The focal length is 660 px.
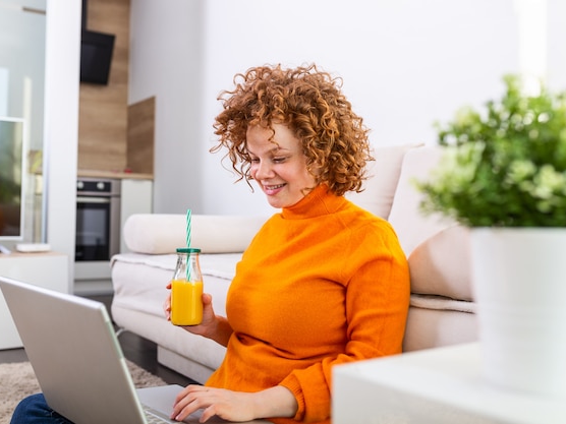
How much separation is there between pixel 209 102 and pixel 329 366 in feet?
12.0

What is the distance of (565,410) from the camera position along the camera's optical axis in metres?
0.51

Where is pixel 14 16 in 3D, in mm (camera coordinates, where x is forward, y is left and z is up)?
(4022, 1655, 1206)

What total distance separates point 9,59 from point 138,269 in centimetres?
197

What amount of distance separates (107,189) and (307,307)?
13.9 feet

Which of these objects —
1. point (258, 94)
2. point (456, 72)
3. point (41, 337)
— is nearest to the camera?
point (41, 337)

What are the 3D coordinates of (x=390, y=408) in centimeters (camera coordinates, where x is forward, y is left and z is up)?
(55, -9, -17)

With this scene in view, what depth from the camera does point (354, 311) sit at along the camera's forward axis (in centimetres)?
105

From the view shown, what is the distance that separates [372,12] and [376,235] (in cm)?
214

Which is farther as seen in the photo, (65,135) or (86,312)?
(65,135)

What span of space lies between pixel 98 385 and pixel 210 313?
41cm

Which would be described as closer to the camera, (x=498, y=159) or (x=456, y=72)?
(x=498, y=159)

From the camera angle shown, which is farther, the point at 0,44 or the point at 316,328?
the point at 0,44

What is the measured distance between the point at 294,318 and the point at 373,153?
1403mm

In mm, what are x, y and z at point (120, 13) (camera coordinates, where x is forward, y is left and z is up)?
(5911, 1469, 1796)

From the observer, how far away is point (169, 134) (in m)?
5.13

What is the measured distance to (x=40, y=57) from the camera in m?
4.06

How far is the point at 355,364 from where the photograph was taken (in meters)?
0.60

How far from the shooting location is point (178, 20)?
5.01 metres

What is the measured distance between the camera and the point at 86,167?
5868 millimetres

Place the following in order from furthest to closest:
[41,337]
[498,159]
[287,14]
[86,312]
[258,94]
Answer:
[287,14] → [258,94] → [41,337] → [86,312] → [498,159]

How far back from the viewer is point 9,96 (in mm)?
3971

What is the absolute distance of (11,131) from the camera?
357 centimetres
